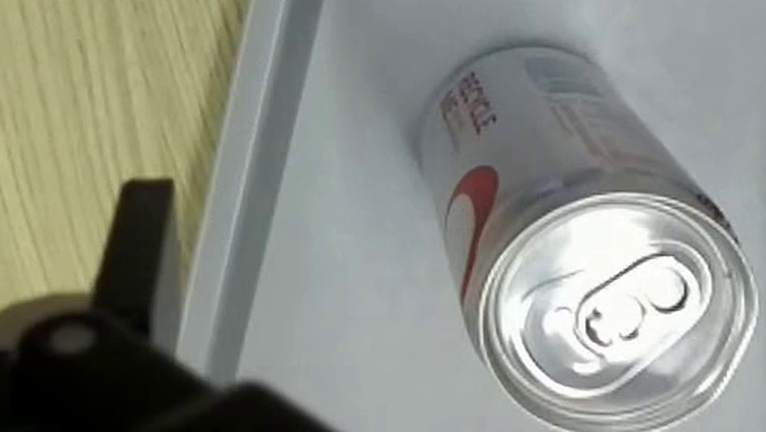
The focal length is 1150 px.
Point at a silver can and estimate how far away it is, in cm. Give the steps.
Position in the image: (606, 288)
Endpoints: (464, 316), (682, 170)
Span in pixels = √((682 - 464)² + (316 - 170)²) = 262 px
True span ≈ 5.2 cm
Depth = focal length · true span / span in pixels = 1150 · 5.2 / 262 = 22.8 cm
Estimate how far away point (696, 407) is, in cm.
23.0
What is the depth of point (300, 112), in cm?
32.4
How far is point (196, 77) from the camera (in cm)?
32.5
